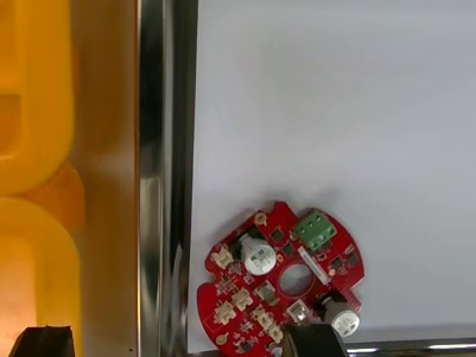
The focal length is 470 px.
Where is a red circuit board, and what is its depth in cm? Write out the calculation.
Location: (241, 314)
Opposite edges: (203, 325), (351, 235)
Size in the image = √((351 - 203)² + (325 - 235)²) = 173 px
Physical size ≈ 9.0 cm
Distance = focal length × physical size / size in the image = 470 × 9.0 / 173 = 24.5 cm
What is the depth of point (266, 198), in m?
0.236
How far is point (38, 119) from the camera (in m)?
0.150
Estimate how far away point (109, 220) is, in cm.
23.6
